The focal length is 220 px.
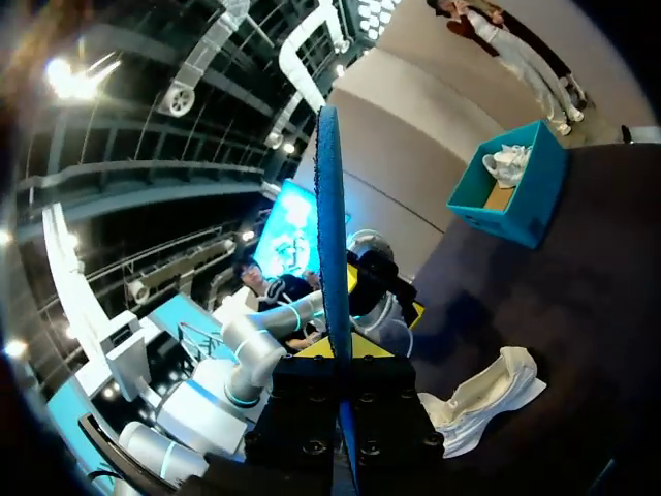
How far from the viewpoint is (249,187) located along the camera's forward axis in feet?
17.52

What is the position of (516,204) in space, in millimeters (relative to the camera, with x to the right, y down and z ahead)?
(364, -106, 345)

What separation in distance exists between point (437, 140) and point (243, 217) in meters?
5.58

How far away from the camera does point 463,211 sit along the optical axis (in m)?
0.60

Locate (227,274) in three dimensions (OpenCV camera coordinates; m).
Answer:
(-3.101, 0.529, 5.156)

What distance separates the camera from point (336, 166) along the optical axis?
7.1 centimetres

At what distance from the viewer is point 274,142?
16.588 ft

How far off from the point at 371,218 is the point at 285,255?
89.1 cm

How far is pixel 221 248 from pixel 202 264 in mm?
683

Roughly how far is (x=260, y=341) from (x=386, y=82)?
78.09 inches

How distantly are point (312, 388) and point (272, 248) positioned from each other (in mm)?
2036

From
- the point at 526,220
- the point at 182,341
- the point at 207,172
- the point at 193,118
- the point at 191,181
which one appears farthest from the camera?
the point at 207,172

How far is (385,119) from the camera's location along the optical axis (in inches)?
57.32

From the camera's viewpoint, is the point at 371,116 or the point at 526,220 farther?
the point at 371,116

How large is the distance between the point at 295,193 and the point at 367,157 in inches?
27.32

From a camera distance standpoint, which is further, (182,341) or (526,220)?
(182,341)

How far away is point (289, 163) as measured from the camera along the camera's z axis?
570.1cm

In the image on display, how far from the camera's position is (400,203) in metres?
1.95

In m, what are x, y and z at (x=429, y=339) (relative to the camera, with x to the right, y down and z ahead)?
(0.272, 0.275, 0.628)

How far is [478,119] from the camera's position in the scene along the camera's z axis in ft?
4.72

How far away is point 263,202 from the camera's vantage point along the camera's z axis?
226.40 inches

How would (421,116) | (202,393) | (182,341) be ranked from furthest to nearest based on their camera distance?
(182,341), (421,116), (202,393)

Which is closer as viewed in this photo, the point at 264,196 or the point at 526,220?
the point at 526,220
